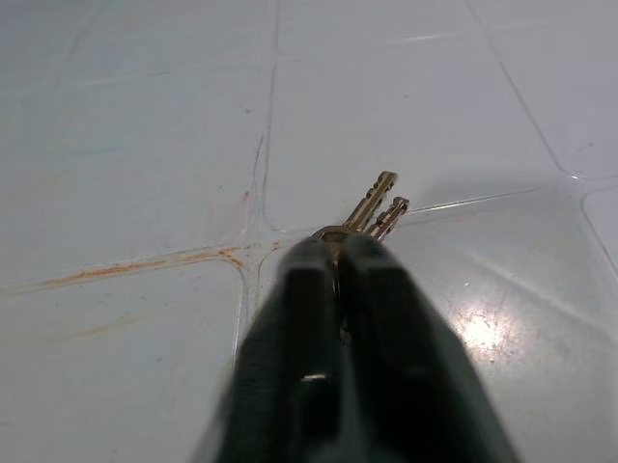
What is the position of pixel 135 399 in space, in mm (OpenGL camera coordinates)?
(-43, -43, -96)

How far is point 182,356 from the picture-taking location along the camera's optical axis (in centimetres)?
10.2

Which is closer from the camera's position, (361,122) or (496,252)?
(496,252)

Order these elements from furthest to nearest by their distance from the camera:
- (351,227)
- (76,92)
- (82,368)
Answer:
(76,92), (351,227), (82,368)

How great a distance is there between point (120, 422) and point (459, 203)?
11.5 centimetres

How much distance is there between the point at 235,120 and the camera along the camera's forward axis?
0.537 ft

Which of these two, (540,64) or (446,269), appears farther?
(540,64)

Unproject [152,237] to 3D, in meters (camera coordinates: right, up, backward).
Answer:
(-0.051, -0.004, -0.126)

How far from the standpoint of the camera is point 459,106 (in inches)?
6.45

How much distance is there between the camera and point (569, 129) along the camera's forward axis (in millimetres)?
152

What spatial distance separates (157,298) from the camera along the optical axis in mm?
113

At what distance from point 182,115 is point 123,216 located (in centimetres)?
5.7

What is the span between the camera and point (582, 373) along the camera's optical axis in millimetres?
95

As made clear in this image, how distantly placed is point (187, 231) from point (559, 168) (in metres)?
0.131

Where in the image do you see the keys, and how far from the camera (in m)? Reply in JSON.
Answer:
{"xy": [376, 204], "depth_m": 0.132}

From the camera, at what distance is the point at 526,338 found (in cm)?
10.1

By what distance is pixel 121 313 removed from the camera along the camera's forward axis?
11.3 cm
